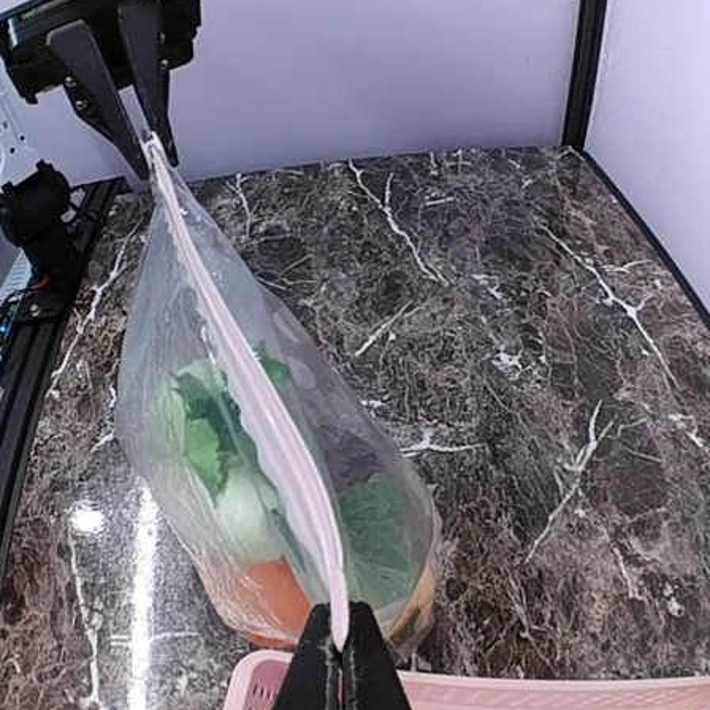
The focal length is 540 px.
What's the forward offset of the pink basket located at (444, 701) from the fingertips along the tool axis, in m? 0.100 m
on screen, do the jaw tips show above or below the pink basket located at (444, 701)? Above
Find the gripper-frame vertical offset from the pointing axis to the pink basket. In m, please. Down: 0.229 m
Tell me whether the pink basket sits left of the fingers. No
